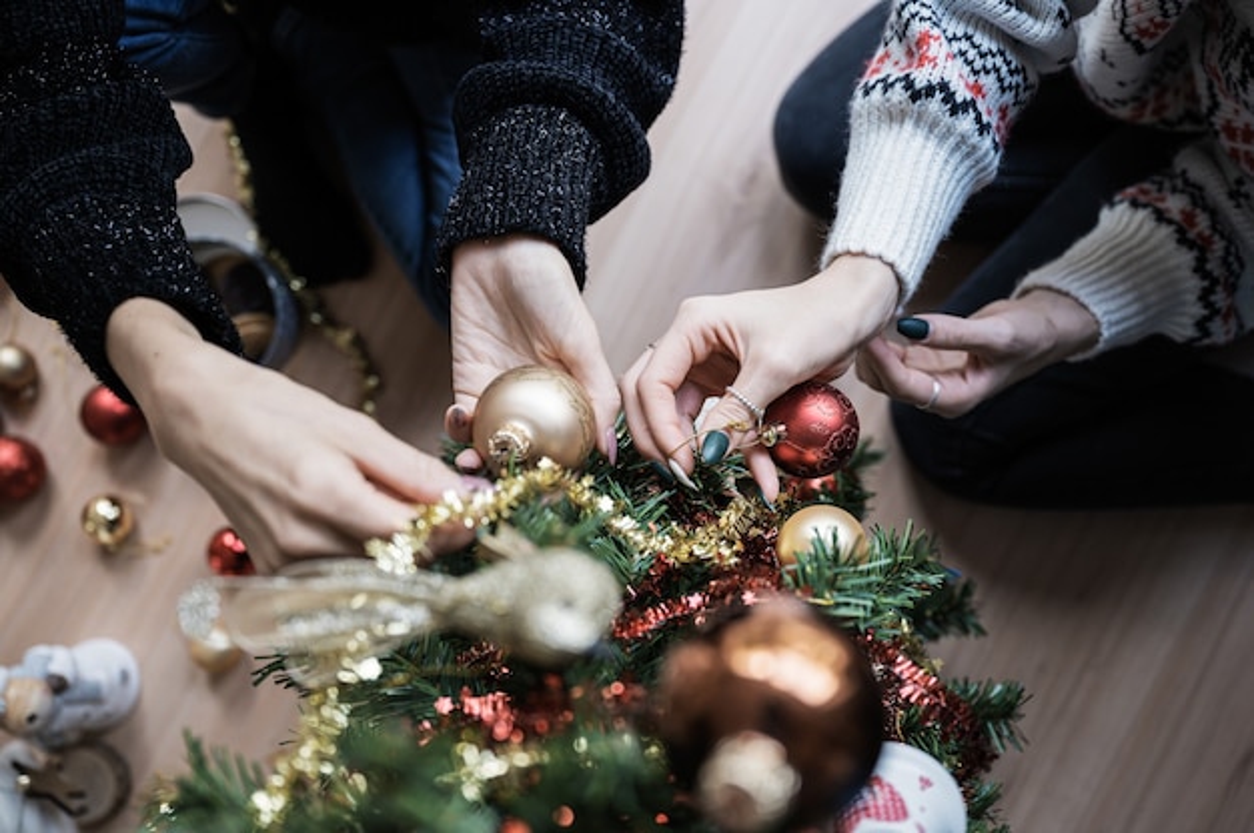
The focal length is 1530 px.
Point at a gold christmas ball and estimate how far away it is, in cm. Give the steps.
Pixel: (533, 419)
Edges: (475, 421), (593, 419)
Span in the image = √((593 − 475)² + (421 − 419)²) = 118 px
Real span ≈ 5.8 cm
Distance from the camera = focal length × real span / span in the image = 1530 × 5.8 / 118 = 75.2 cm
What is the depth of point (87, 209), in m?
0.837
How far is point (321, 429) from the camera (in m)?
0.752
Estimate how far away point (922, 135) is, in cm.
91.7
